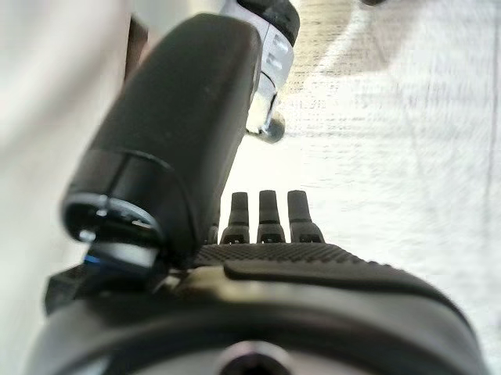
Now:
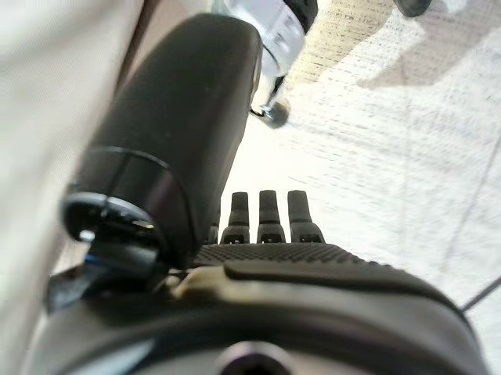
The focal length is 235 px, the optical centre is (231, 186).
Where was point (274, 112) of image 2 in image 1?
[270, 128]
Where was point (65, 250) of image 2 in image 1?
hidden
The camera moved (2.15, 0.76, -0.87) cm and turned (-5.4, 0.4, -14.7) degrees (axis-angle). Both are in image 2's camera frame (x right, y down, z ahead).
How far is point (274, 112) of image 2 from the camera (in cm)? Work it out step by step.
In image 1: (270, 128)
Lens distortion: small
With the camera's turn undone = (270, 128) rotated by (5.4, -0.4, 14.7) degrees = (286, 116)
Disparity in x = 286 - 274 = 12 px
Pixels from centre = 286 - 231 = 55 px
Depth = (focal length × move right - pixels from centre × move ahead) / disparity = (235 × 2.15 - 55 × (-0.87)) / 12 = (505.25 - (-47.85)) / 12 = 553.1 / 12 = 46.1 cm
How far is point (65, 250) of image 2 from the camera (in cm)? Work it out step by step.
In image 1: hidden, so can't triangulate
Depth by eye ≈ 54.3 cm
